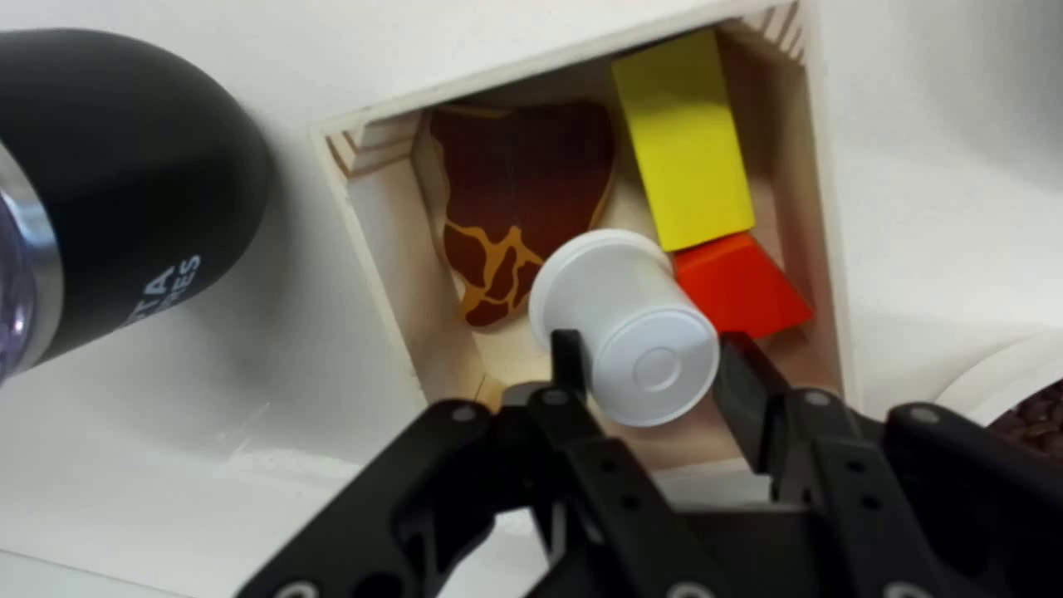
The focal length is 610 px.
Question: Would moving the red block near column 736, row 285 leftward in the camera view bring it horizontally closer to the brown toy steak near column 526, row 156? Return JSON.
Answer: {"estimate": "yes"}

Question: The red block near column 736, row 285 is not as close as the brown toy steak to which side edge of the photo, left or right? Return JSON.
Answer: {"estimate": "left"}

